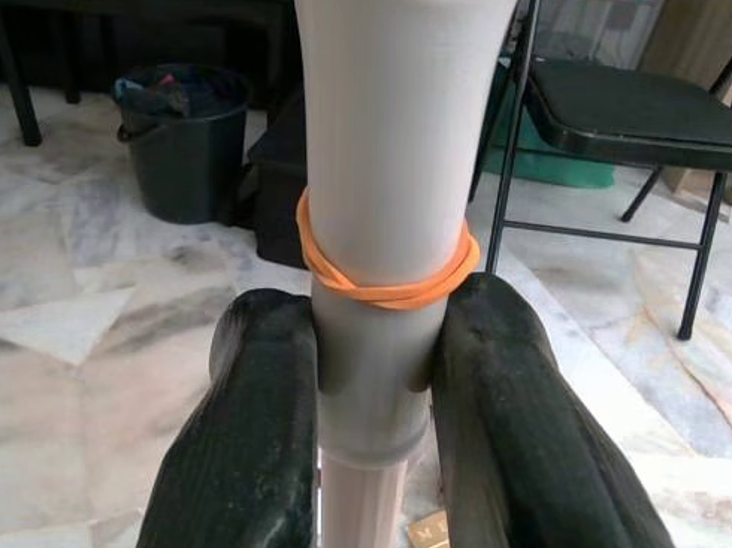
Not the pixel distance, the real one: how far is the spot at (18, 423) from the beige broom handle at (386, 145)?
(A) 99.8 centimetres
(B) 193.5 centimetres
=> A
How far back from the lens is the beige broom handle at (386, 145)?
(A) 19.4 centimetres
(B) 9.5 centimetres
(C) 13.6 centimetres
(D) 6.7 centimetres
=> D
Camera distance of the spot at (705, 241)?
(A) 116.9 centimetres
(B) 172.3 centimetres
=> A
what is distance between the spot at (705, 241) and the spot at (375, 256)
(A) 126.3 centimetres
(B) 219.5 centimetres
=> A
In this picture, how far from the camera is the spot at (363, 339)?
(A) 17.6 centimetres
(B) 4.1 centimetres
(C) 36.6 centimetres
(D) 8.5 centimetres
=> D
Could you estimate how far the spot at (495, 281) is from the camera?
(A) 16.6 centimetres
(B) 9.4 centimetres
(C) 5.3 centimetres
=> B
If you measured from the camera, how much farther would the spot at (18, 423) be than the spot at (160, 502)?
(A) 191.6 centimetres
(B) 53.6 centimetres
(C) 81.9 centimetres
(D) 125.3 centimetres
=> C
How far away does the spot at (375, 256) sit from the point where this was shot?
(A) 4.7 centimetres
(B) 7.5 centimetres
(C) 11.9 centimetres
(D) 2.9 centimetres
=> B
